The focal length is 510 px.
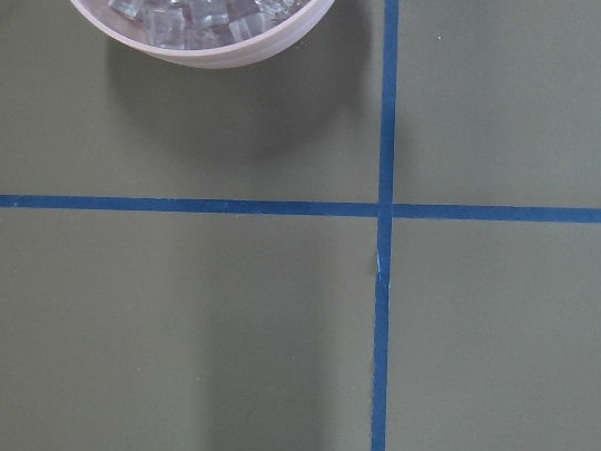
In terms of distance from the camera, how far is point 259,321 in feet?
1.245

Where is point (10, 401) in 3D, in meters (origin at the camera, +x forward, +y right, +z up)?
(0.399, -0.228, -0.139)

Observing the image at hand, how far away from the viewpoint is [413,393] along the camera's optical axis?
0.364 metres

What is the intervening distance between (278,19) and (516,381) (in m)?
0.293

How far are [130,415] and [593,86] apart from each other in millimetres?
413

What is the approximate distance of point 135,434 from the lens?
1.266ft

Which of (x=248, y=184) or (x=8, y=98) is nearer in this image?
(x=248, y=184)

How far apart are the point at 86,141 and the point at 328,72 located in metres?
0.198

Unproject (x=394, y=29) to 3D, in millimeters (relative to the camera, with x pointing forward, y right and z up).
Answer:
(380, 69, 144)

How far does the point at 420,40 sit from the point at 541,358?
241 mm

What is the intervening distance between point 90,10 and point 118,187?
13.2 centimetres

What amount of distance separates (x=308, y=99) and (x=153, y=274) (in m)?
0.178

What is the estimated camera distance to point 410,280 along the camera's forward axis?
1.209 feet

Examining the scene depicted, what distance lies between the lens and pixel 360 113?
379 millimetres

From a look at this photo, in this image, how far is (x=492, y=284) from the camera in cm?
36.2

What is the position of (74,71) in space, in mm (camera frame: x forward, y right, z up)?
(409, -181, 123)

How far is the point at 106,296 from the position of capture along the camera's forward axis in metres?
0.395

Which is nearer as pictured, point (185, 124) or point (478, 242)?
point (478, 242)

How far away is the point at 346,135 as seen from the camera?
380 mm

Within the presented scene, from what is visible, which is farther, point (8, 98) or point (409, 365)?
point (8, 98)

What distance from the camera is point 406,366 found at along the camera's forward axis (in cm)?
36.5
